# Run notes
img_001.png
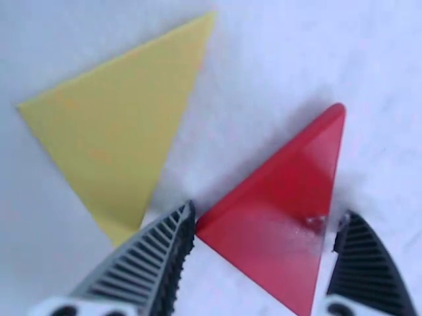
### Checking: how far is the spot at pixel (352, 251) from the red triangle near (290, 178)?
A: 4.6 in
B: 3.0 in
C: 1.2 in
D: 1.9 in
C: 1.2 in

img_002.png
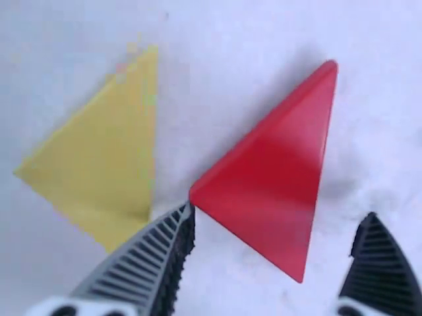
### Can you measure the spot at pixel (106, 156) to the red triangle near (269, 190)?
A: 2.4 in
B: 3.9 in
A: 2.4 in

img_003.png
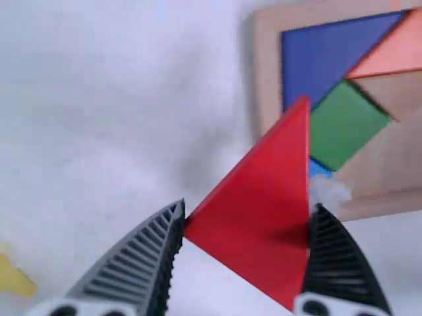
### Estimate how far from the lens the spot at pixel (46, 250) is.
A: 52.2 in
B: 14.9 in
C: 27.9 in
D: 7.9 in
D: 7.9 in

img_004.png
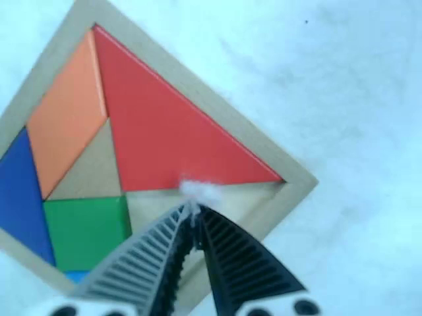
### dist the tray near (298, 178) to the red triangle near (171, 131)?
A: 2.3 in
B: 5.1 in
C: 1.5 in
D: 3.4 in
A: 2.3 in

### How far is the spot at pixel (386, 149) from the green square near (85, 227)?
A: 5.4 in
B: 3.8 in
A: 5.4 in

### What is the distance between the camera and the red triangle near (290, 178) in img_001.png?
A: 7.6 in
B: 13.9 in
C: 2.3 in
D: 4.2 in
D: 4.2 in

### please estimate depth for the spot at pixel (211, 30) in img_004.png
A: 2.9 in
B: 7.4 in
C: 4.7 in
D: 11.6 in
C: 4.7 in

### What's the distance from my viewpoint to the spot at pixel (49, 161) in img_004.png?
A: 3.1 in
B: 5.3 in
B: 5.3 in

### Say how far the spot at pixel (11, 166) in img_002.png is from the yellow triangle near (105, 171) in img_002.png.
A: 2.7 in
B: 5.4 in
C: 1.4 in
C: 1.4 in

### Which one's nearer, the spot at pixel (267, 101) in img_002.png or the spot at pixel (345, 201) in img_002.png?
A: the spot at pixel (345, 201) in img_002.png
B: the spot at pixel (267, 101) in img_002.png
B: the spot at pixel (267, 101) in img_002.png

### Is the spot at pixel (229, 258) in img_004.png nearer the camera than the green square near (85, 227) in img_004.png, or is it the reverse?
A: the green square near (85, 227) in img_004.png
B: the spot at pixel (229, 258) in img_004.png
B: the spot at pixel (229, 258) in img_004.png

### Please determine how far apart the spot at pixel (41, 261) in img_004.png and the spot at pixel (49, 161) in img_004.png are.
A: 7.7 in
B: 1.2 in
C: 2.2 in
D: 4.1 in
C: 2.2 in

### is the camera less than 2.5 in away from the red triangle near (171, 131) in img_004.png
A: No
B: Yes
A: No

